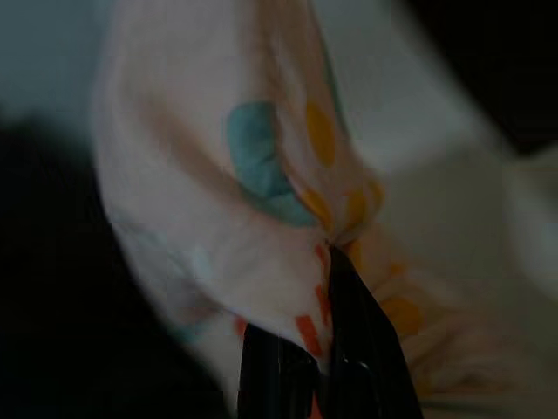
How far from the camera would you say pixel (x=207, y=256) is? A rough figure will do.
71 millimeters
Range to pixel (x=334, y=360)? A rough figure will do.
68 millimeters
What's the distance to pixel (x=227, y=212) from the camera position? A rough figure will do.
71 millimeters
What's the distance to pixel (x=231, y=188) from the camera position? A rough figure will do.
74 millimeters
Quick one: depth of pixel (x=287, y=272)? A rough figure will do.
66 millimeters
the depth at pixel (x=176, y=43)? A rough figure will do.
92 millimeters
distance camera pixel (x=280, y=267)
A rough figure will do.
67 millimeters
